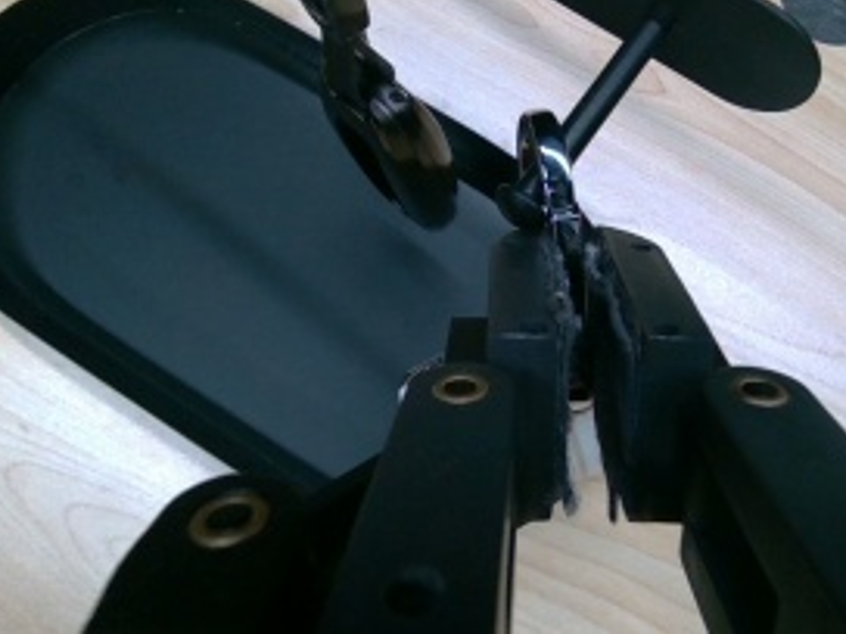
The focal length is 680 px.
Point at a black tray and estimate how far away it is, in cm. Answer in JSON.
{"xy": [160, 219], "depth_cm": 28.7}
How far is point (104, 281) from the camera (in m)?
0.281
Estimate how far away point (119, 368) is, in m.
0.272
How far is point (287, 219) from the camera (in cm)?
29.0
